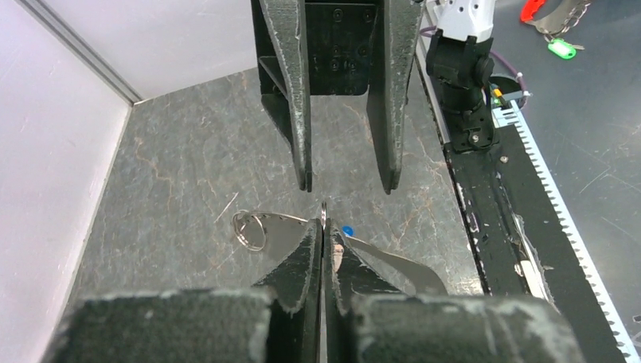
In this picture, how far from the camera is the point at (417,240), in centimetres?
Maybe 49.4 centimetres.

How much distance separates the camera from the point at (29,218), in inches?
About 24.7 inches from the camera.

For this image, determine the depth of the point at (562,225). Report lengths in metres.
The point at (562,225) sits about 0.444 metres away.

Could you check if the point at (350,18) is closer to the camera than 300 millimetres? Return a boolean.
True

